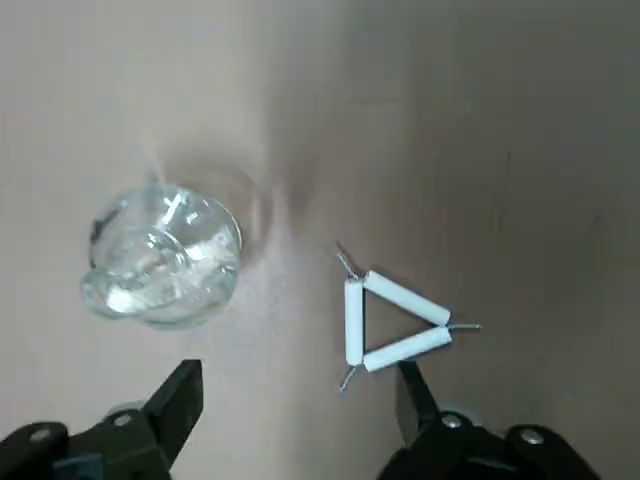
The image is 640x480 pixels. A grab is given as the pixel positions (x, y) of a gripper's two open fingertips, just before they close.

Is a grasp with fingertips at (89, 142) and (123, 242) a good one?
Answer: No

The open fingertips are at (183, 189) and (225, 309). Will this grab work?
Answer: No

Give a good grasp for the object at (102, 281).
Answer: [[77, 230], [233, 304]]

